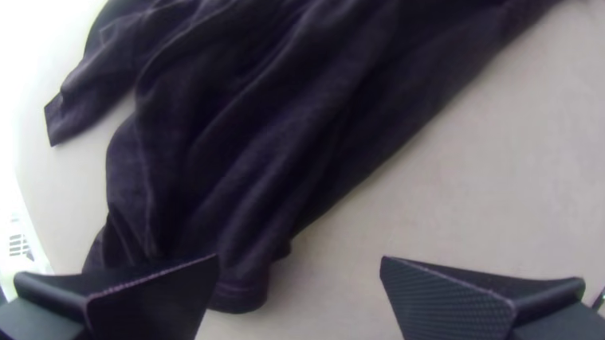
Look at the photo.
The camera sees point (x=464, y=52) at a depth of 136 mm.
Point (x=461, y=149) sits 146 mm from the camera.
Between point (x=195, y=71) and point (x=107, y=259), the object deeper in the scene is point (x=107, y=259).
From point (x=518, y=99) to point (x=195, y=71) it is 199 mm.
Along the camera's viewing axis, point (x=198, y=233) is 146 mm out.
Point (x=127, y=60) has a depth from the camera of 150 mm.
